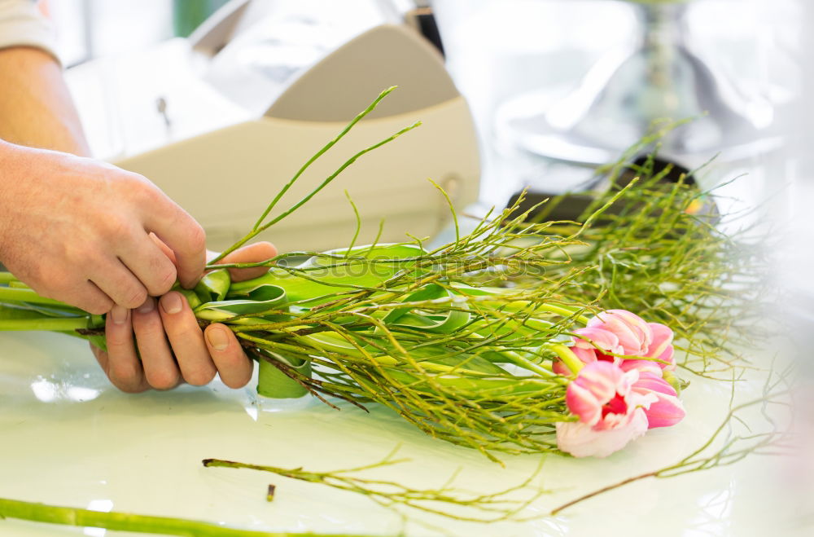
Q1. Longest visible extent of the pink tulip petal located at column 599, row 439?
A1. 6.1 cm.

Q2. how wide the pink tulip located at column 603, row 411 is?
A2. 5.8 cm.

